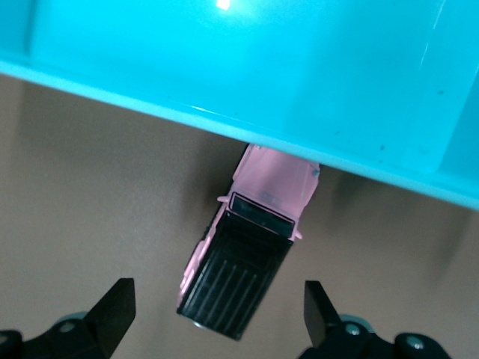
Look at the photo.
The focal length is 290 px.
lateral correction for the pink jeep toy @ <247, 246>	right
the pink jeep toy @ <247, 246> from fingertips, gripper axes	1.4 cm right; 2.1 cm up; 0.7 cm forward
